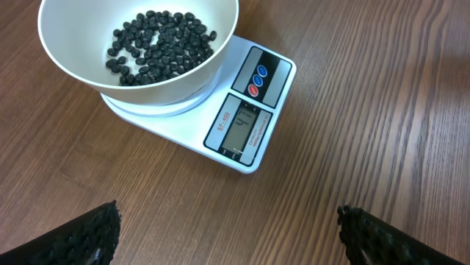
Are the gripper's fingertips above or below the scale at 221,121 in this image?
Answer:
The gripper's fingertips appear below the scale at 221,121 in the image.
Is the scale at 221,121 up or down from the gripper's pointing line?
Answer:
For pointing at the scale at 221,121, the required vertical shift in the gripper's own frame is down.
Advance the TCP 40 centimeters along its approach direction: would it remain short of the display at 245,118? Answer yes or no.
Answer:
no
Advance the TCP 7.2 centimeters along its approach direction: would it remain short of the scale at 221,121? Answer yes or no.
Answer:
yes
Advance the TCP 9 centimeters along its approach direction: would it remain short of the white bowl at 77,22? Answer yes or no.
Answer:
yes
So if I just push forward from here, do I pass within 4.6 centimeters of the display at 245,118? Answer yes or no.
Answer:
yes
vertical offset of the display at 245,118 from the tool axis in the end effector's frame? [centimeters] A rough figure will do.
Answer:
The gripper's vertical error to the display at 245,118, expressed in its own frame, is 3 centimeters down.
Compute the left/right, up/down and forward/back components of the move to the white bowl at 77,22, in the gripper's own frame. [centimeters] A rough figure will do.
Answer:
Shift 15 centimeters left, 7 centimeters up and 18 centimeters forward.
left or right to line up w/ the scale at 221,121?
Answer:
Going by the photo, left.
